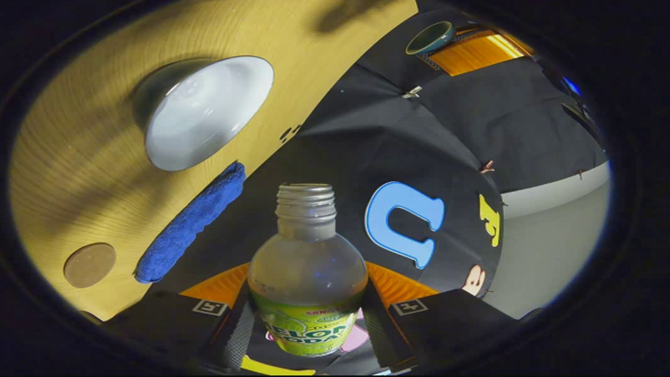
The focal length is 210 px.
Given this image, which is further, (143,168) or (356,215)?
(356,215)

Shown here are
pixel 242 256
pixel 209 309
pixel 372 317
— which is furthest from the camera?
pixel 242 256

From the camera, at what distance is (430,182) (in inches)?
25.29

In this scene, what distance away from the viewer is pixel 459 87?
49.1 centimetres

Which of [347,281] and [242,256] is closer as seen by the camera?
[347,281]

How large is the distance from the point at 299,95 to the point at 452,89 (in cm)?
50.8

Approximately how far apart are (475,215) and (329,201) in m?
0.78

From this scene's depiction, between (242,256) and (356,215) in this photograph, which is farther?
(356,215)

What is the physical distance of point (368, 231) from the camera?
52.5 cm

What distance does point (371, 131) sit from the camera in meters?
0.61

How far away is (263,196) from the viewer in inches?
20.15

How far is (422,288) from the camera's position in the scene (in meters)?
0.09

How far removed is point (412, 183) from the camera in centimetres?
63.2

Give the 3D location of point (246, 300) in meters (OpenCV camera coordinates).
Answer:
(-0.043, 0.066, 0.080)

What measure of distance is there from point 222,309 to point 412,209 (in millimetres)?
587

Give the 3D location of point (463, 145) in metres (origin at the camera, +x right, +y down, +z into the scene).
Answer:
(0.441, -0.161, 0.568)

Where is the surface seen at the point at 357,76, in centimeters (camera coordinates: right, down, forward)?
(8.3, -40.2, 54.7)

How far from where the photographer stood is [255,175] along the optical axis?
1.766 ft

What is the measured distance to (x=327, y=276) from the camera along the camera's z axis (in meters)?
0.09

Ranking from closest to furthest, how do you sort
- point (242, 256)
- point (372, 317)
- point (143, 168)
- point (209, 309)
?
point (209, 309) → point (372, 317) → point (143, 168) → point (242, 256)

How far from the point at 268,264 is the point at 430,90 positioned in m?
0.67

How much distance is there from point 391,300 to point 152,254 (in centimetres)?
34.4

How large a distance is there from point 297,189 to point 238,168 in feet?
0.95
